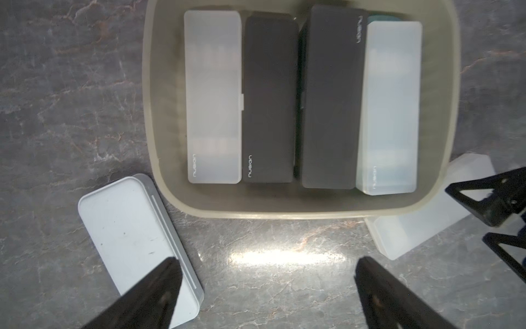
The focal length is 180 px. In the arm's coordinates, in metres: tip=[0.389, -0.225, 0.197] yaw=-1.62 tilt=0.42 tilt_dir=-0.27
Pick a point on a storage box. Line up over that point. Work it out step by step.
Storage box: at (242, 200)
Spot straight below the gripper: (254, 197)
Gap right in the image ≈ -0.016 m
Gap up in the image ≈ -0.003 m
Image right, in the arm's axes = (cos(yaw), sin(yaw)) = (cos(-1.62), sin(-1.62)) = (-0.049, -0.999)
Image up, in the arm's axes = (-sin(yaw), cos(yaw)) = (0.999, -0.049)
Move = gap right × image right + gap up × image up = -0.016 × (-0.049, -0.999) + (-0.003) × (0.999, -0.049) = (-0.002, 0.016) m
Target = tip + move = (0.389, -0.225) + (-0.002, 0.016) = (0.387, -0.209) m
Length of the move = √((-0.002)² + 0.016²) = 0.016 m
Already lined up (within 0.02 m)? 0.016 < 0.02, so yes
